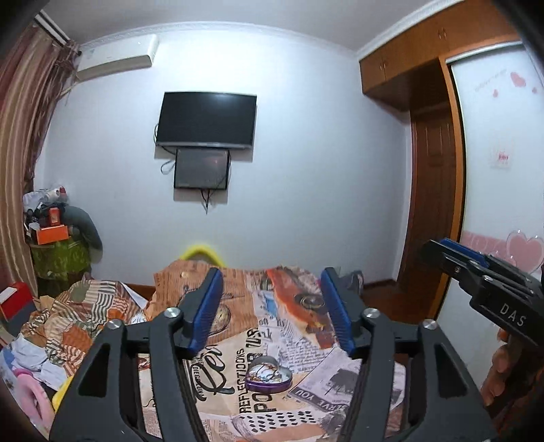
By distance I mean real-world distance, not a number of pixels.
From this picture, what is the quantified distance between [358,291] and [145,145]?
6.844 ft

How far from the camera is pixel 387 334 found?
7.1 cm

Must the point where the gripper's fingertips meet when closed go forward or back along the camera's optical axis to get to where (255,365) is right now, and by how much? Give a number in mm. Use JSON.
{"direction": "forward", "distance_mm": 256}

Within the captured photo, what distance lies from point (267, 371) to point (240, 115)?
4.962 feet

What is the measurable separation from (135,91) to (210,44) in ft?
2.442

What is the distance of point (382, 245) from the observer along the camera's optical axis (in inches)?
78.30

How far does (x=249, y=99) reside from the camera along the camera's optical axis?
138.4cm

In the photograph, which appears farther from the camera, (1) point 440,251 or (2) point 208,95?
(2) point 208,95

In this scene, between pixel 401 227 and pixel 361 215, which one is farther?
pixel 401 227

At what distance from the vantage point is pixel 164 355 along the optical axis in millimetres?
55

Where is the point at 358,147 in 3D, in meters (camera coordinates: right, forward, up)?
(0.802, 1.743, 0.665)

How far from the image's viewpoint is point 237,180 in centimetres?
152.8

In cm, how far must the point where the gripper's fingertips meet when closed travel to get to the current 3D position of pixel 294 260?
166.4

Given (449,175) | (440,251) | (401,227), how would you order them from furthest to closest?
(401,227), (449,175), (440,251)

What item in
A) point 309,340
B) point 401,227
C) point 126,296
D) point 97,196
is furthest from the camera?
point 401,227

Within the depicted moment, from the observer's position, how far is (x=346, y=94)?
1.637 metres

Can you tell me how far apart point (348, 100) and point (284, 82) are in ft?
2.110

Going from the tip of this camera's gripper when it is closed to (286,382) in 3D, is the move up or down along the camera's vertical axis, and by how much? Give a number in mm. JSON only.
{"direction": "down", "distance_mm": 306}

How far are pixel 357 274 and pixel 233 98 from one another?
5.834 ft

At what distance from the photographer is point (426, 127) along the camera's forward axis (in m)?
1.581

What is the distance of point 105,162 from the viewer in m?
1.216

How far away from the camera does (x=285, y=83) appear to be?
4.889 ft

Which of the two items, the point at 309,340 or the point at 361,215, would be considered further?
the point at 361,215

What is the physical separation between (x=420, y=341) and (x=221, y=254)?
1.599 m

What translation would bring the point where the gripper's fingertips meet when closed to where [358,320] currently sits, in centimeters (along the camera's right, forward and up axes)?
(3.9, -5.1, -1.1)

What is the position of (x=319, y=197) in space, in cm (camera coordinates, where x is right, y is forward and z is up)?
(39.3, 171.3, 17.9)

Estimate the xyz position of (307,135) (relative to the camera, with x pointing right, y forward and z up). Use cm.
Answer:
(28.9, 160.7, 68.7)
